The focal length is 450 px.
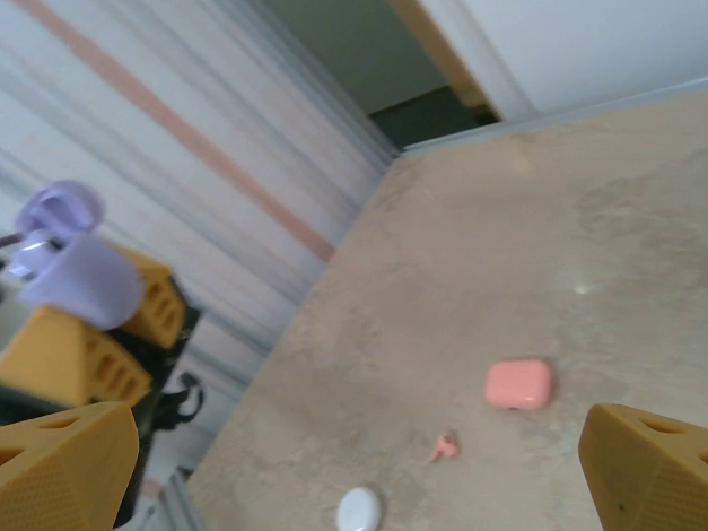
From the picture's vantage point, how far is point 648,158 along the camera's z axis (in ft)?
1.514

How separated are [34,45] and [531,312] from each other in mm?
766

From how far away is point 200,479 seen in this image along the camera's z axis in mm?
706

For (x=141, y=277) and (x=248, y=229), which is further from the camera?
(x=248, y=229)

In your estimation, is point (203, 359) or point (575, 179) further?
point (203, 359)

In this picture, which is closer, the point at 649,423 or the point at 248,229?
the point at 649,423

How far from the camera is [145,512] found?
2.488 ft

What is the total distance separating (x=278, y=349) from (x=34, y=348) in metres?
0.633

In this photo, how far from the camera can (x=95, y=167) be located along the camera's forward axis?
0.691 meters

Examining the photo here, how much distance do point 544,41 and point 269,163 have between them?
0.498 meters

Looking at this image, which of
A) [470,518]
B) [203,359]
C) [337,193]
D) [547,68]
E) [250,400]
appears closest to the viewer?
[470,518]

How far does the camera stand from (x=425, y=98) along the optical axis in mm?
3313

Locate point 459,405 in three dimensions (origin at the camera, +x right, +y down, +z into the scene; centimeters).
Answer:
(10.5, 14.0, 44.6)

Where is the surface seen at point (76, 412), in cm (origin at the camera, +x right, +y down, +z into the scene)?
(-5.4, 2.9, 8.6)

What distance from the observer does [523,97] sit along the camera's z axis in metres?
0.741

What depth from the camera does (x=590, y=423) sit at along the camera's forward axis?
0.091m

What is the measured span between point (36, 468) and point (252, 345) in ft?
2.614

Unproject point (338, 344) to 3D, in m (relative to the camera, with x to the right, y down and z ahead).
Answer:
(-0.024, 0.116, 0.661)

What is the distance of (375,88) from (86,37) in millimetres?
2912

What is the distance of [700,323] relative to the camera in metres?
0.336

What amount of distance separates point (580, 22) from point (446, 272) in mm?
376

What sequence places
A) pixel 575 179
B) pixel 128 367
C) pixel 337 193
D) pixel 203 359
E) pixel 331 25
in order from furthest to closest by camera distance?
pixel 331 25 → pixel 337 193 → pixel 203 359 → pixel 575 179 → pixel 128 367

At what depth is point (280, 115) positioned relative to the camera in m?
0.842
